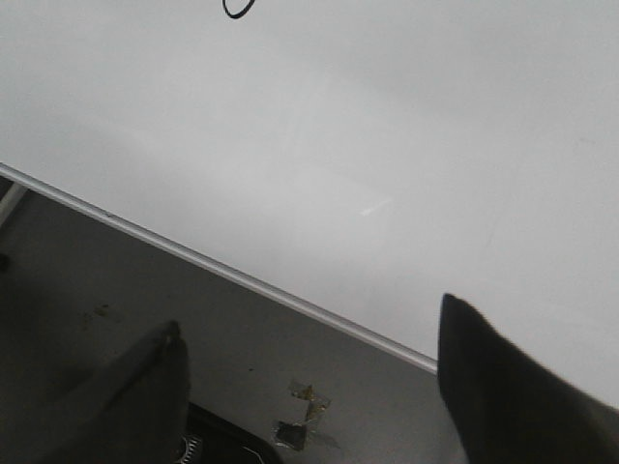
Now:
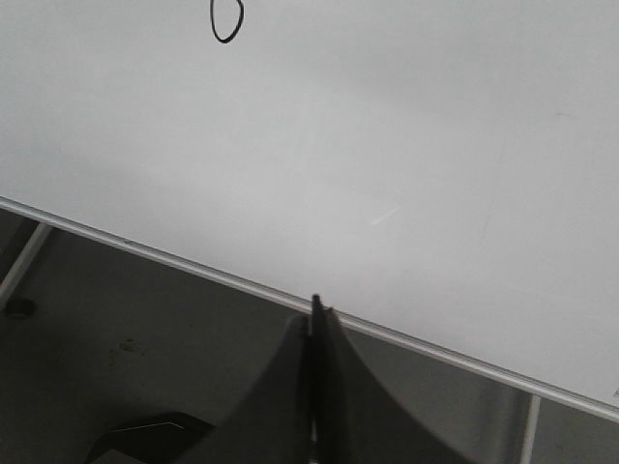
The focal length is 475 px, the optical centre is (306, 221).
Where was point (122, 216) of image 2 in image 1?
[106, 188]
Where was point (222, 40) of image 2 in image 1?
[232, 15]
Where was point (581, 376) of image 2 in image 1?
hidden
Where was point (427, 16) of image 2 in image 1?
[456, 17]
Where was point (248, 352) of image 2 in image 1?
[224, 329]
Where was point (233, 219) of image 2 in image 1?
[223, 205]
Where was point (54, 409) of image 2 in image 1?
[22, 368]
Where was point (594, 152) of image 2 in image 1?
[611, 180]
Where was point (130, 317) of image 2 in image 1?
[107, 283]
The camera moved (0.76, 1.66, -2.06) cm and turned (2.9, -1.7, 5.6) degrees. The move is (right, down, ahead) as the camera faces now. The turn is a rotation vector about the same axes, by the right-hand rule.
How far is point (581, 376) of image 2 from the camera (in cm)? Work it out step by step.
Match in image 1: hidden, so can't triangulate
Depth: about 42.6 cm
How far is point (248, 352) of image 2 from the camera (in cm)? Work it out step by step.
Match in image 1: (224, 329)
Lens distortion: small
Without the rotation = (224, 329) rotated by (-2.9, 1.7, -5.6) degrees = (250, 361)
Shift in y = 361 - 352 = 9 px, too small to triangulate
Depth: about 118.3 cm
